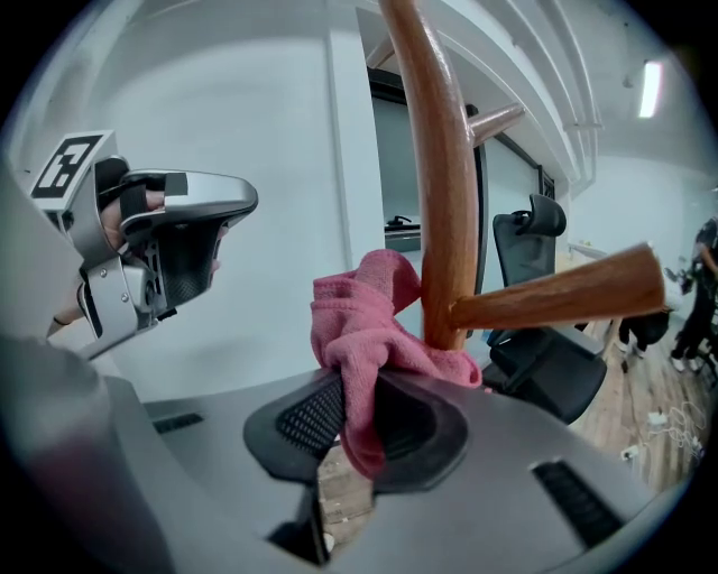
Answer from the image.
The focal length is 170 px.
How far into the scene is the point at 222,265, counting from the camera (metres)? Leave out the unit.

0.307

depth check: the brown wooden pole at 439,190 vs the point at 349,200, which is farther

point at 349,200

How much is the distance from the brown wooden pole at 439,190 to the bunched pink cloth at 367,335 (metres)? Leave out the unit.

0.102

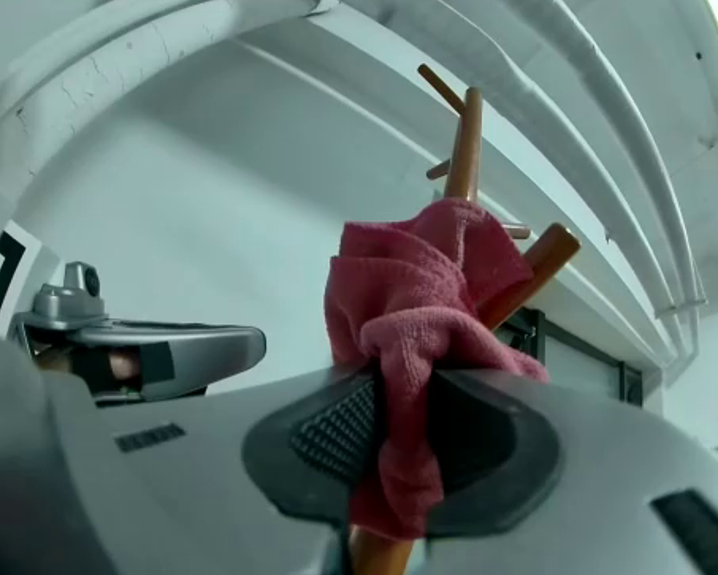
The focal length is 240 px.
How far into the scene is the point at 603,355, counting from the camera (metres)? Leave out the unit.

1.361

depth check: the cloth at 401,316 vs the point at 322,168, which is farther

point at 322,168

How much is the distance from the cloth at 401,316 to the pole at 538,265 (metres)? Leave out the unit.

0.073

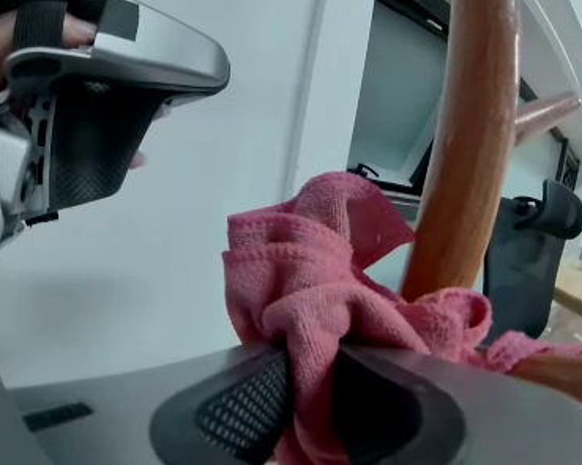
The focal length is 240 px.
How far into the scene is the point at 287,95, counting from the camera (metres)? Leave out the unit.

0.351

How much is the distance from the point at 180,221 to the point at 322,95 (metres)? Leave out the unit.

0.300

